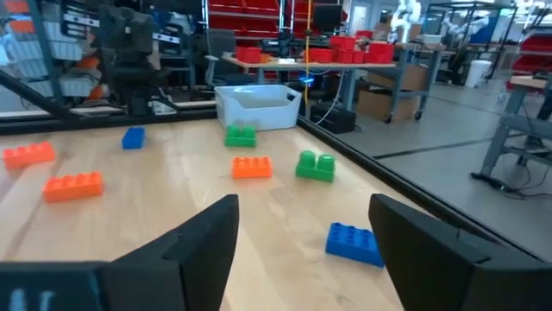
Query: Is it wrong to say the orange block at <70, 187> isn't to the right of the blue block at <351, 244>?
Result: No.
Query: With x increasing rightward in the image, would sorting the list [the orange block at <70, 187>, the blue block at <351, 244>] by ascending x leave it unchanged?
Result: Yes.
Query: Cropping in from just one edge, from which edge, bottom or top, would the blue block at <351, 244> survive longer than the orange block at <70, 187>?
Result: Top.
